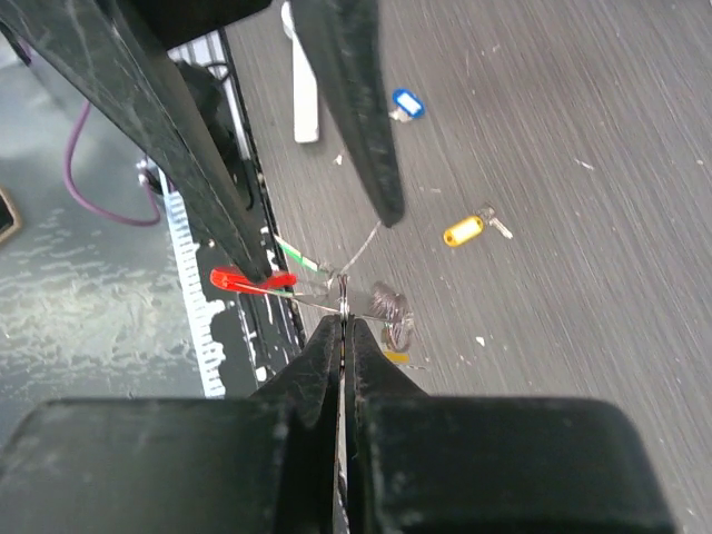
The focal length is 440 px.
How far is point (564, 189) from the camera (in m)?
0.506
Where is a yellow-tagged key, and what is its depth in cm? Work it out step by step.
Pixel: (471, 227)
Endpoints: (445, 241), (482, 221)
Size in pixels = sqrt((482 - 445)**2 + (241 - 221)**2) = 42 px
Physical size ~ 4.8 cm
Distance from the camera = focal length * physical size / size in pixels = 440 * 4.8 / 42 = 50.3 cm
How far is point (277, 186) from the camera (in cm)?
56.0
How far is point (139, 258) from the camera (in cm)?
56.7
